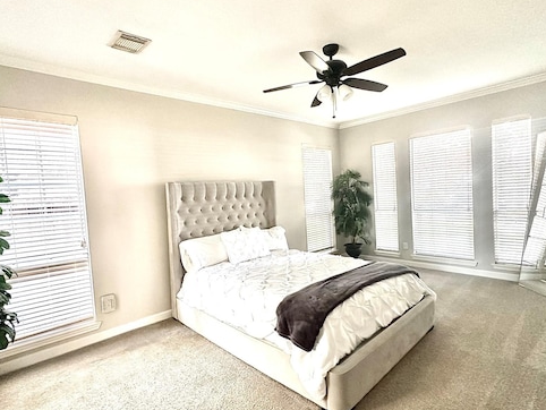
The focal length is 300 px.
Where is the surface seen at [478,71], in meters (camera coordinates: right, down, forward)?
(2.44, -1.57, 3.57)

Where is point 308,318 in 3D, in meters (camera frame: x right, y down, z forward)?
(0.24, 0.78, 2.02)

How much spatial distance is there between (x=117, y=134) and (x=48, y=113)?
62 cm

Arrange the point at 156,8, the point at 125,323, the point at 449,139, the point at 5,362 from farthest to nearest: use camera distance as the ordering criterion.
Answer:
the point at 449,139
the point at 125,323
the point at 5,362
the point at 156,8

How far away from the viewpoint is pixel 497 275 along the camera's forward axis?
14.3 ft

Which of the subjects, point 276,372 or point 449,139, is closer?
point 276,372

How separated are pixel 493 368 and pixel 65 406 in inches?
128

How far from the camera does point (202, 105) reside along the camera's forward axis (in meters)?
3.97

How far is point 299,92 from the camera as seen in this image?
393 centimetres

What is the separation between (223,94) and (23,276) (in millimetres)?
2932

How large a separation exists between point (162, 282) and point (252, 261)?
1.12 m

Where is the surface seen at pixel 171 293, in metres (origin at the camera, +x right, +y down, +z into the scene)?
(-1.25, 1.10, 3.62)

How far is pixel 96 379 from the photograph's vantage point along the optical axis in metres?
2.44

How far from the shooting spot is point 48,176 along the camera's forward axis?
282cm

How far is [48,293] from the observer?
2796 mm

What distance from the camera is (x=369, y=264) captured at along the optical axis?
123 inches

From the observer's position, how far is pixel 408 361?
8.08ft

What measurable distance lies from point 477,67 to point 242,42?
2.73 metres

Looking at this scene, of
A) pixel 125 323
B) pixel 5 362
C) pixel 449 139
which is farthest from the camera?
pixel 449 139

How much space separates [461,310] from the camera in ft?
11.1

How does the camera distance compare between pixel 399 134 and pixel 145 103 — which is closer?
pixel 145 103

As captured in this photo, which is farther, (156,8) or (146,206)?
(146,206)

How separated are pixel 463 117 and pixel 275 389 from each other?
4.55 m
